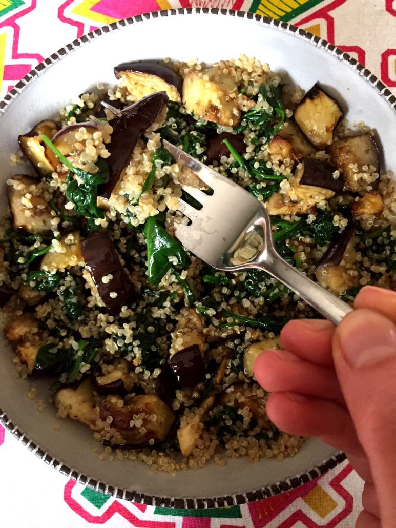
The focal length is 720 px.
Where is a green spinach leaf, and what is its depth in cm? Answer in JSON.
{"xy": [161, 249], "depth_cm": 36.7}
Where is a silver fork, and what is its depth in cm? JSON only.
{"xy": [241, 236], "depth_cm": 35.0}
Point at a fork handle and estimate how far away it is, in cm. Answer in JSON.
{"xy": [307, 289], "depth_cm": 31.0}
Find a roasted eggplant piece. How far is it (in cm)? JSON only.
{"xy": [130, 134], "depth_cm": 36.5}
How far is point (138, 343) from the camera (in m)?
0.367
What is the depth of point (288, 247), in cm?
37.7
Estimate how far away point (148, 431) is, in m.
0.353
